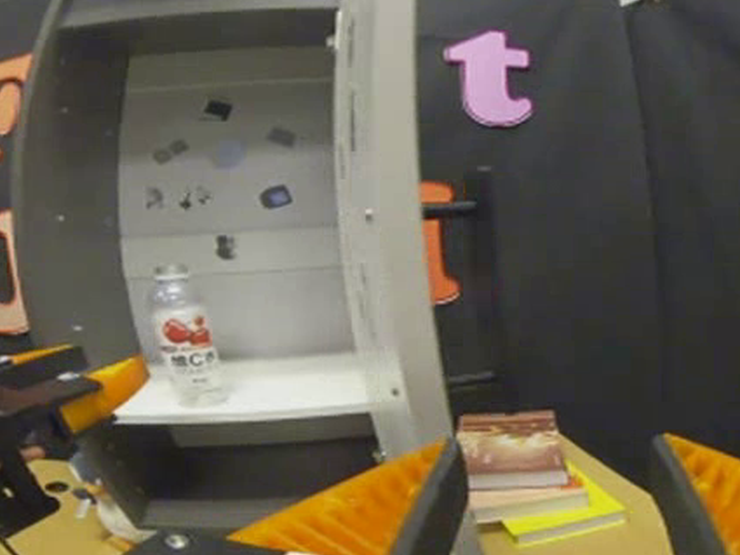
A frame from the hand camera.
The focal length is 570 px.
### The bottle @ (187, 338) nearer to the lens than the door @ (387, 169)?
no

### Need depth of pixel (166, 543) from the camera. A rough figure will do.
about 0.09 m

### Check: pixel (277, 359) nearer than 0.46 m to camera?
no

